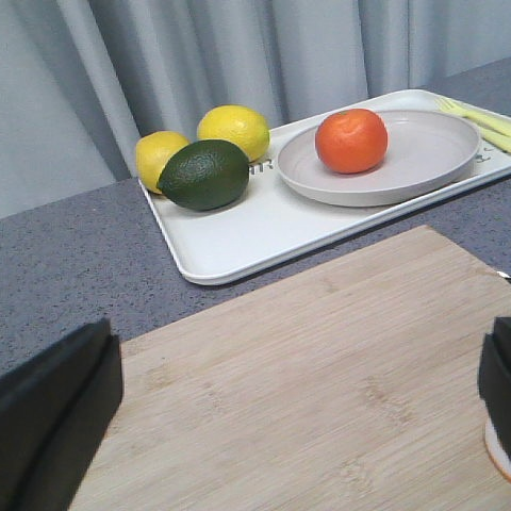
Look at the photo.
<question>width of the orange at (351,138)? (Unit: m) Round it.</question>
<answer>roughly 0.07 m</answer>
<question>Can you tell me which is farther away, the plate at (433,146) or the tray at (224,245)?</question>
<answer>the plate</answer>
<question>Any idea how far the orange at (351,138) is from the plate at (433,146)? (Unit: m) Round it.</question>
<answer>roughly 0.11 m</answer>
